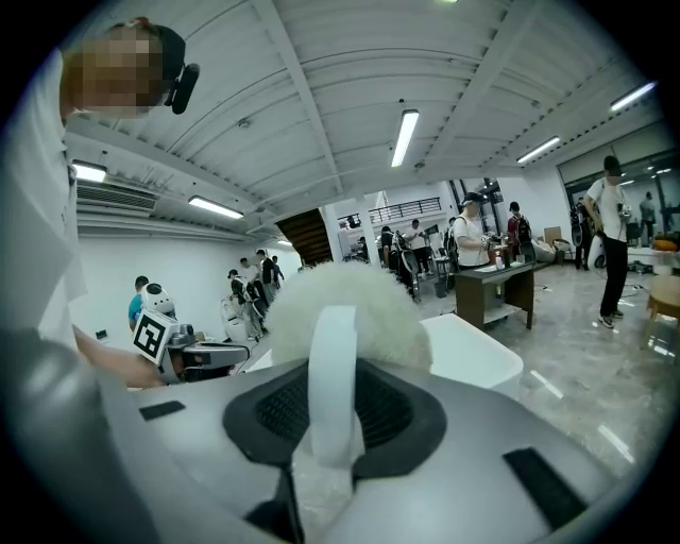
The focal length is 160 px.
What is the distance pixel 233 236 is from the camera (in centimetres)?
374.0

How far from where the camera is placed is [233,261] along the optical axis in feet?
12.98

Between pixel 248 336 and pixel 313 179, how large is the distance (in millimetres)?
3751

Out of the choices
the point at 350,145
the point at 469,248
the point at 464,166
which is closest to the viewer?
the point at 469,248

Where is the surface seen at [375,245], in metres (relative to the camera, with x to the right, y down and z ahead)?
(0.808, -0.690, 3.608)

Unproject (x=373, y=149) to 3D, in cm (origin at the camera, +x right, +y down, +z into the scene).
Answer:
(58.1, -222.2, 236.9)

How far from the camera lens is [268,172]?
2.35 metres

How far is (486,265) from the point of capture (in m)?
1.53

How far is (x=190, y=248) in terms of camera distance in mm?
2727

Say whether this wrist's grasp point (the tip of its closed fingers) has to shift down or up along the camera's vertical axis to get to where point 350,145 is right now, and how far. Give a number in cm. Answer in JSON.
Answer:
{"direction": "up", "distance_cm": 216.5}

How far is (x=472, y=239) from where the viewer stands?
152.7 centimetres

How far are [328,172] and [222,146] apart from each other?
1.94 metres

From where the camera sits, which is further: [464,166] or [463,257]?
[464,166]

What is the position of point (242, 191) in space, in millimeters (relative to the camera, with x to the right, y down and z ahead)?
(-1815, -1574, 2541)

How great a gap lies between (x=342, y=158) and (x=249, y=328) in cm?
406.9

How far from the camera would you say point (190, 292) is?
8.450 ft

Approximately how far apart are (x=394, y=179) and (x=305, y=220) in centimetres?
261.9

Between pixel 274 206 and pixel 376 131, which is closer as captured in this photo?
pixel 376 131

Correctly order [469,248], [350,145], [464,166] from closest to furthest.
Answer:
[469,248], [350,145], [464,166]

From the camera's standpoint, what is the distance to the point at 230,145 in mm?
1491

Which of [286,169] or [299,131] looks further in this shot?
[286,169]

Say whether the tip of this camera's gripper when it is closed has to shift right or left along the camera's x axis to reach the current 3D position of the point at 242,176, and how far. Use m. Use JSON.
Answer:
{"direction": "left", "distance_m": 1.626}

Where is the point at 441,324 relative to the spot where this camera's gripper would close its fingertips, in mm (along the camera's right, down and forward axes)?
(740, 298, 927)

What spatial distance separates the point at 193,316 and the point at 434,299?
16.324 ft

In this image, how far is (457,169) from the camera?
3172 mm

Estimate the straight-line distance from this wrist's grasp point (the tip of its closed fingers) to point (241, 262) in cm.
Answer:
481.3

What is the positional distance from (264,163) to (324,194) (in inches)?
68.17
